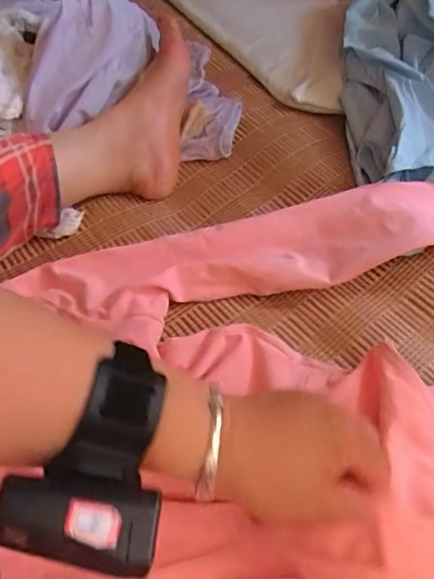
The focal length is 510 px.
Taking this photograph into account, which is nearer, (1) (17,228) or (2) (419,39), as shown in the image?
(1) (17,228)

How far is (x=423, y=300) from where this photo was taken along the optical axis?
0.464 m

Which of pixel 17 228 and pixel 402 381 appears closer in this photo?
pixel 402 381

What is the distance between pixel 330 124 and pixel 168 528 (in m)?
0.457

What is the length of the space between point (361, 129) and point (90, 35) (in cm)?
30.8

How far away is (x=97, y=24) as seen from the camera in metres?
0.493

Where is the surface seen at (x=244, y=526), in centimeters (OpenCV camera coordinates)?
(1.9, 15.3, 35.4)

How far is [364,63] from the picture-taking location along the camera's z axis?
0.574m

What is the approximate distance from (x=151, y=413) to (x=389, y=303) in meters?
0.286

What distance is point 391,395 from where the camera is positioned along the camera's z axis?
14.21 inches

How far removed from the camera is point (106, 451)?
25.1cm

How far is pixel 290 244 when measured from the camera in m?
0.492

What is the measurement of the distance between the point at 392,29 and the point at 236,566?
1.833 feet

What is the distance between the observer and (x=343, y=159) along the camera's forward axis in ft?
1.821

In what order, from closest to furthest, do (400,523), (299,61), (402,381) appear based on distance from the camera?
(400,523) < (402,381) < (299,61)

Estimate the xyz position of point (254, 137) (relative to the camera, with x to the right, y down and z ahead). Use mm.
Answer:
(44, -176, 573)

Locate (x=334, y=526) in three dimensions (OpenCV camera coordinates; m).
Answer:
(0.068, 0.134, 0.309)

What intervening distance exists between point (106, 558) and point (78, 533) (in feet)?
0.058

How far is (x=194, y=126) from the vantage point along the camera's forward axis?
565mm

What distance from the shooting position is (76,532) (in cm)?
22.9

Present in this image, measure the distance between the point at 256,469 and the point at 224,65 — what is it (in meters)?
0.542

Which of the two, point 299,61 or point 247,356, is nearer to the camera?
point 247,356

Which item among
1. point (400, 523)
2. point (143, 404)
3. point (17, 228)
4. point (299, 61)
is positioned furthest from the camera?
point (299, 61)
